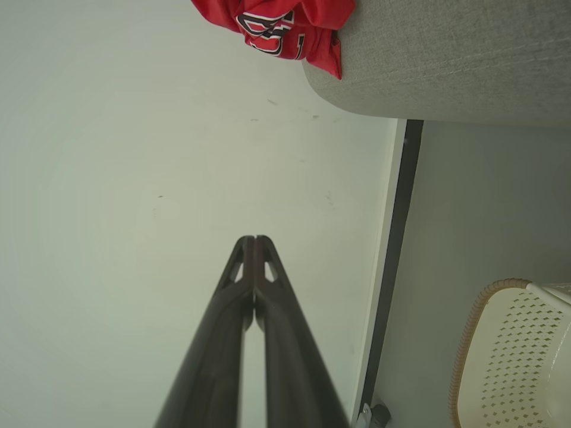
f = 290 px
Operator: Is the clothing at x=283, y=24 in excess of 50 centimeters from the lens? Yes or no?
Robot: no
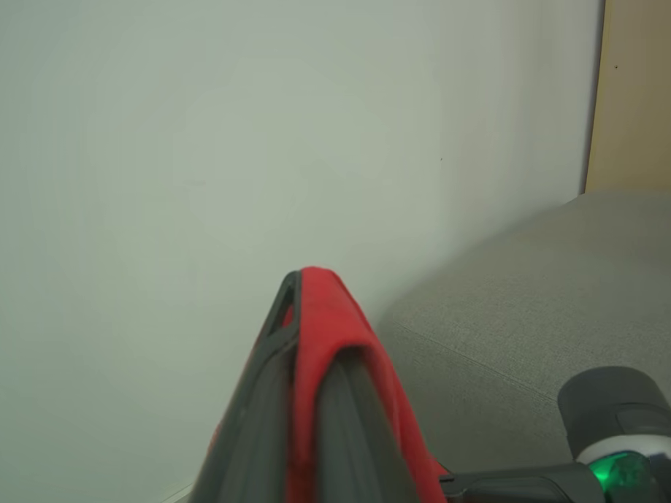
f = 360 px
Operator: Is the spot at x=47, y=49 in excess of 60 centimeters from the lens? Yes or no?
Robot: no
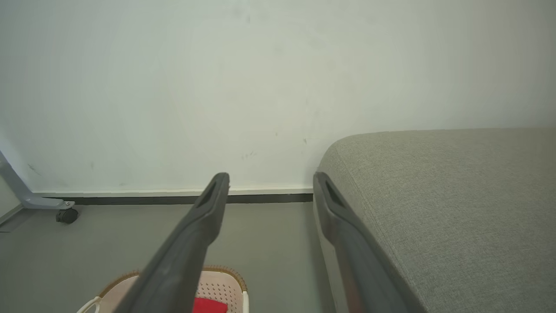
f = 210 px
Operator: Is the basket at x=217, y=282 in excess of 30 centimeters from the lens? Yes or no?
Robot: yes
